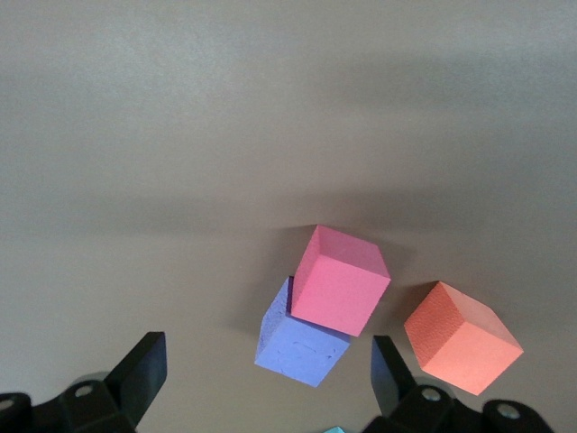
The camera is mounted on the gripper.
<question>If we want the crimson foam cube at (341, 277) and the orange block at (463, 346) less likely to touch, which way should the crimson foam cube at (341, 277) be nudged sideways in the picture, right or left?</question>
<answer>left</answer>
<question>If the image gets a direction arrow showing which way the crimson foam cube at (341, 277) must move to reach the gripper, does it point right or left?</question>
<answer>left</answer>
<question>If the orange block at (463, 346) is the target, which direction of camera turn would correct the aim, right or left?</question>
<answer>right</answer>
